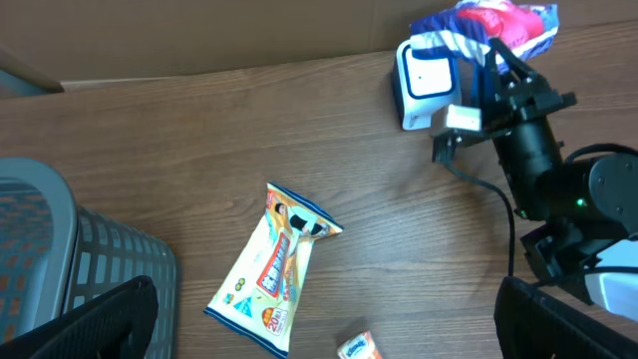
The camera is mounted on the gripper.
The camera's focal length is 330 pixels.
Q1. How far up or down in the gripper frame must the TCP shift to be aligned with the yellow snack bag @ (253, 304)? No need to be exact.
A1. Down by 29 cm.

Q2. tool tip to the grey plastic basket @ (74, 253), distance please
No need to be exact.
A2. 25 cm.

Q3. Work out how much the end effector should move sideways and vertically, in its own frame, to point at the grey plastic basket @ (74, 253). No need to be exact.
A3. Left by 19 cm and down by 9 cm.

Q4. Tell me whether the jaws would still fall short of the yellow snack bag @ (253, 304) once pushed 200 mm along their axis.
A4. Yes.

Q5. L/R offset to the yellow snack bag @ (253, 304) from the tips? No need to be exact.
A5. Left by 9 cm.

